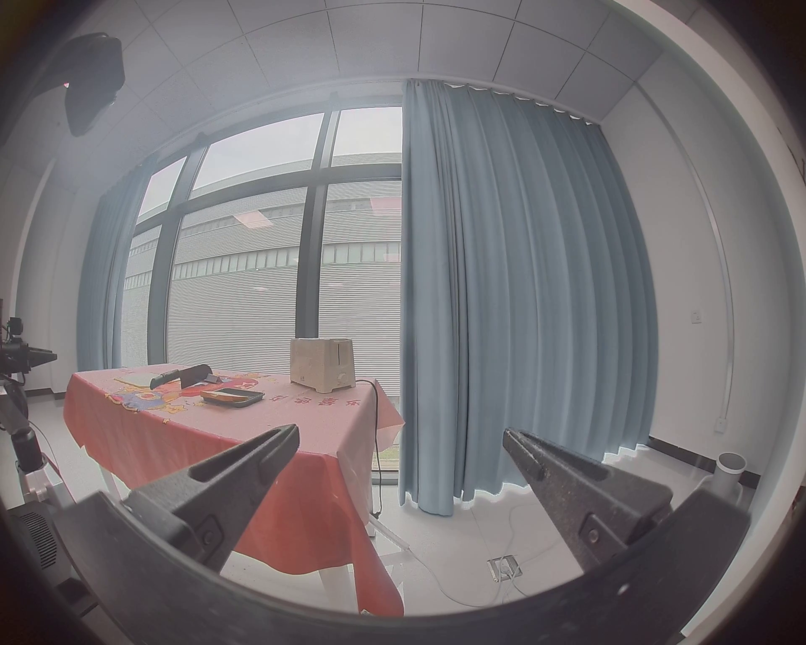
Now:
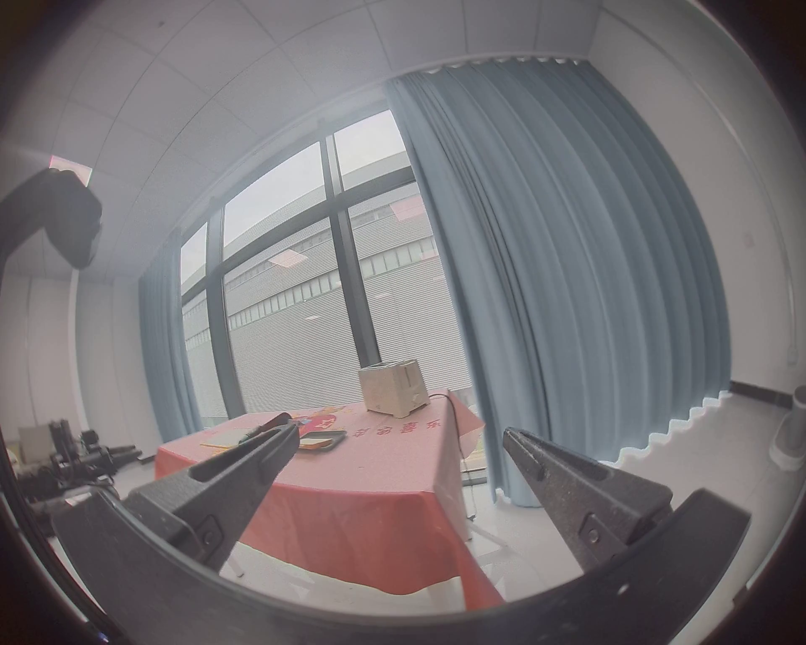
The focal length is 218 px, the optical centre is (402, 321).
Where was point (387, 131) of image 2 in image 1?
[392, 127]
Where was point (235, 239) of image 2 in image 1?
[207, 185]
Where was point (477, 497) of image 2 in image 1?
[385, 497]
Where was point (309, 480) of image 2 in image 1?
[213, 428]
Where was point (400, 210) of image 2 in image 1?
[378, 207]
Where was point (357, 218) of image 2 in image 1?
[334, 202]
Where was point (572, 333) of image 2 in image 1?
[504, 357]
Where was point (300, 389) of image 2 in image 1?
[228, 354]
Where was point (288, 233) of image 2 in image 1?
[262, 192]
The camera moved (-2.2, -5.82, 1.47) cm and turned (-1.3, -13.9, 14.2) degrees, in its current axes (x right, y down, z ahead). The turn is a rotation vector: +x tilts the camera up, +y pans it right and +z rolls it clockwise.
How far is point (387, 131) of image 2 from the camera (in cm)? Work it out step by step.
Same point in image 1: (392, 127)
Lens distortion: too large to triangulate
Depth ≈ 128.9 cm
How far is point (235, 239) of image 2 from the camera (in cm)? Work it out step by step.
Same point in image 1: (207, 185)
Lens distortion: too large to triangulate
Depth ≈ 171.5 cm
